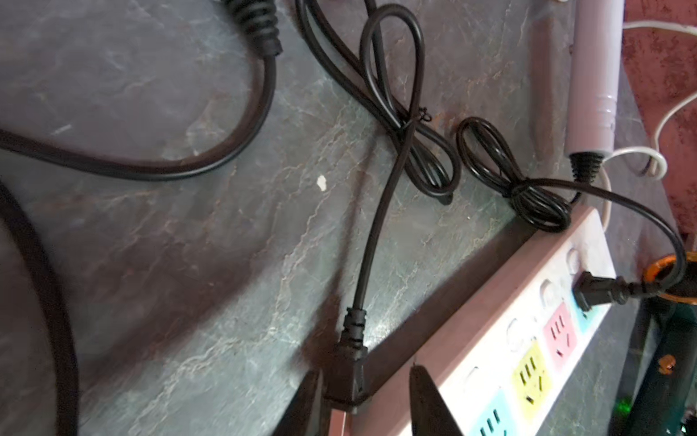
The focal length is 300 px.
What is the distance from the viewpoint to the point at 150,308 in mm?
119

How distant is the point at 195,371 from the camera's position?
12.4 centimetres

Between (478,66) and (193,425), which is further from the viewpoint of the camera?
(478,66)

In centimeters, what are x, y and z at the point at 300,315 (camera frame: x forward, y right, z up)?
(14.6, -2.2, -4.3)

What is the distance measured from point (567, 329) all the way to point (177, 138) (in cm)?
25.7

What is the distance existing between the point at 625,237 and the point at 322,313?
38.1 centimetres

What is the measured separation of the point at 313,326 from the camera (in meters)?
0.15

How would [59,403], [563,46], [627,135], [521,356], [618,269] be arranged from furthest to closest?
[627,135]
[618,269]
[563,46]
[521,356]
[59,403]

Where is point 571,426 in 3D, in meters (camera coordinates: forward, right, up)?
(0.250, 0.193, -0.168)

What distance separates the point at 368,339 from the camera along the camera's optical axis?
0.16m

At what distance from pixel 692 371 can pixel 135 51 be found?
50.4 cm

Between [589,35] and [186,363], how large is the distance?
1.133 feet

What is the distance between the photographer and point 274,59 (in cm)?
13.5

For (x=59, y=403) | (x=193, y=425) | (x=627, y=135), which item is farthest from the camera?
(x=627, y=135)

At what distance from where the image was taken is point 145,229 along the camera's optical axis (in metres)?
0.12

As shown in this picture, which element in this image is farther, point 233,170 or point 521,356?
point 521,356

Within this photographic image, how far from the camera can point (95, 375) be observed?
0.362ft

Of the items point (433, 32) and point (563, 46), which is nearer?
point (433, 32)

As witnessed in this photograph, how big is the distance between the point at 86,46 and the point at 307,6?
9.7cm

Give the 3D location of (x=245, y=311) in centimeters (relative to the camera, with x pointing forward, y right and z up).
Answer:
(13.4, -4.4, -3.8)

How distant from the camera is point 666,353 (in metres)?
0.30

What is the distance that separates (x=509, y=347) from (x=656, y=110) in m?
0.49

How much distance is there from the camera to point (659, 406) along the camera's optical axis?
0.28 m
